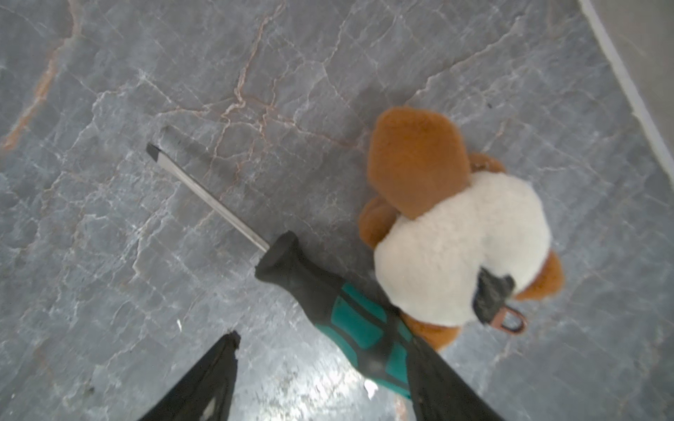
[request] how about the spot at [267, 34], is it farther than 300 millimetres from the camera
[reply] No.
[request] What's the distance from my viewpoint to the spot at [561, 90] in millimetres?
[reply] 123 millimetres.
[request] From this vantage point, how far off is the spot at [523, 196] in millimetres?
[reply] 93 millimetres.
